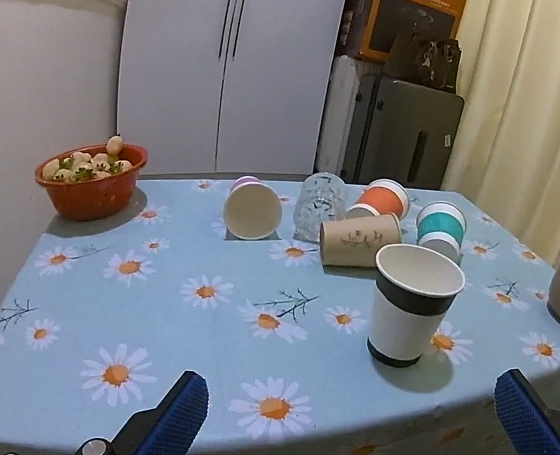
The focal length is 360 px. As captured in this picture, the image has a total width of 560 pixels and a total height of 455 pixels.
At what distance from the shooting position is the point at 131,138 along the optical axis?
1630 mm

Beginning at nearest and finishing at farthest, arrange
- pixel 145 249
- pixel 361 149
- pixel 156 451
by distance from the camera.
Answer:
1. pixel 156 451
2. pixel 145 249
3. pixel 361 149

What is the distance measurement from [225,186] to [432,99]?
1.01 meters

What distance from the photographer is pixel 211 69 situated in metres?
1.55

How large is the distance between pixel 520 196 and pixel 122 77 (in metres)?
1.75

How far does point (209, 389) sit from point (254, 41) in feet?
5.29

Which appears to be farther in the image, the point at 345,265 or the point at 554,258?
the point at 554,258

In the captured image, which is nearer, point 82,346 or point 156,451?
point 156,451

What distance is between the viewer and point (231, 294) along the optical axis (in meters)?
0.37

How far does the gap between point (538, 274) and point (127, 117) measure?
1.72 m

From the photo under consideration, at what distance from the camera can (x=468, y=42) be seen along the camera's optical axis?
1.26m

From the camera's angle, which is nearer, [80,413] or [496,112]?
[80,413]

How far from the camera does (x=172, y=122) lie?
163.8cm

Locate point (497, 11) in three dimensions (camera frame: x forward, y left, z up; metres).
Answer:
(1.041, -0.780, 0.898)

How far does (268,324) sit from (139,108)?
1.56 metres

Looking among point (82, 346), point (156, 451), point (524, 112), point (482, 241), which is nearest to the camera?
point (156, 451)

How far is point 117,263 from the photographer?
396 mm

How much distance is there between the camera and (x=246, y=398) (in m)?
0.25

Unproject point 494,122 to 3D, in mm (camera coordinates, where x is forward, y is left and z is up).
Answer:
(1170, -797, 435)

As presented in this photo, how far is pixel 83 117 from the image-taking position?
3.905ft

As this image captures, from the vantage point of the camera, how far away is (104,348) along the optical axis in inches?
11.03

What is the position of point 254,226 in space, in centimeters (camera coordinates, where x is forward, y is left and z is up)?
(46.6, 3.3, 0.2)

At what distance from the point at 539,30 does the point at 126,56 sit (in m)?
1.69
